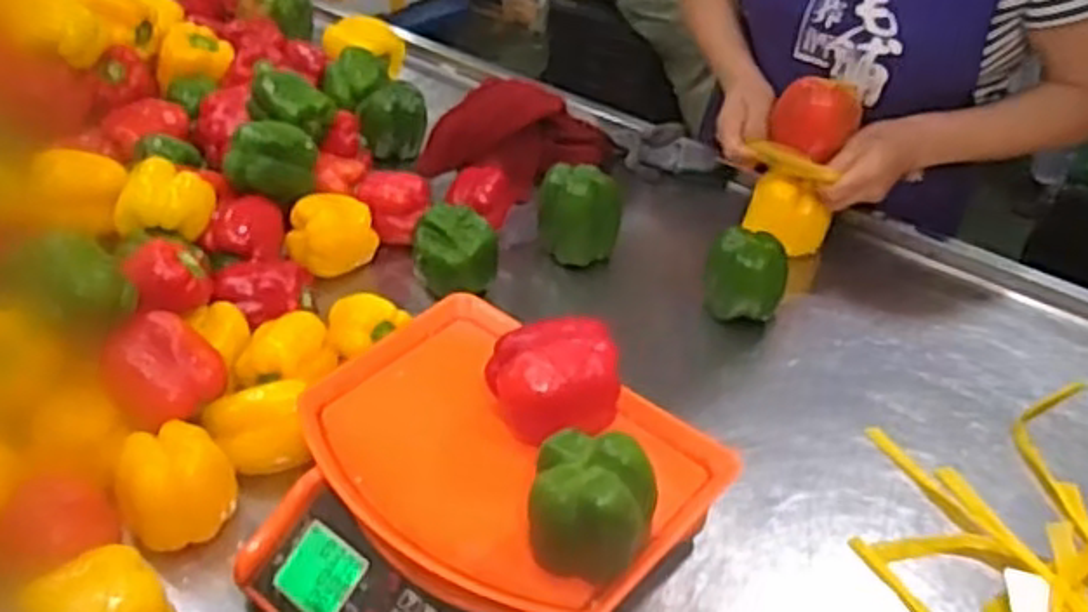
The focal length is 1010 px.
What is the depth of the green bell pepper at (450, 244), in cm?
106.2
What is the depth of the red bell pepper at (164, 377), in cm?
82.7
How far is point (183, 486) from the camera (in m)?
0.772
